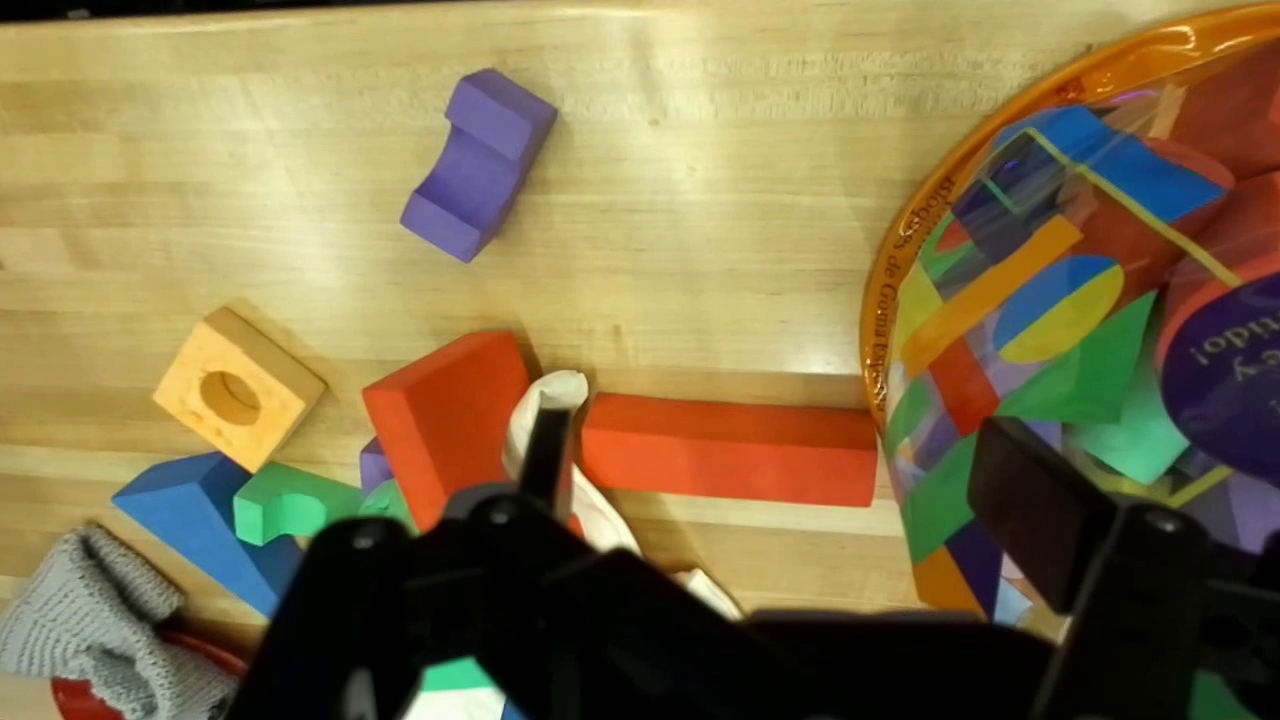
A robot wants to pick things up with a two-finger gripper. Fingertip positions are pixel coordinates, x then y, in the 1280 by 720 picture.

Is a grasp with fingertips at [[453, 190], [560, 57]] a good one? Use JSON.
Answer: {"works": false, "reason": "finger_hits_object"}

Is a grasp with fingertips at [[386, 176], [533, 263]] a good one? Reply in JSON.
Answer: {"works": true}

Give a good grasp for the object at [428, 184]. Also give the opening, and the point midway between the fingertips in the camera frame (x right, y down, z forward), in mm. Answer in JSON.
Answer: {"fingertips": [[432, 126], [543, 194]], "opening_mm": 60, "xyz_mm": [-72, -94, 347]}

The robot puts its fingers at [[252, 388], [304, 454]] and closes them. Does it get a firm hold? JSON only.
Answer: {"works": true}

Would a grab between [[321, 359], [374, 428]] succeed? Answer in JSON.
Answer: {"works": false, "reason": "misses"}

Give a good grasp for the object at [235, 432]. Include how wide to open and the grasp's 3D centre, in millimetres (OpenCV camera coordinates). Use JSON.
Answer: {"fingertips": [[202, 311], [318, 420]], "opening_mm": 90, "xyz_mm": [-228, 4, 441]}

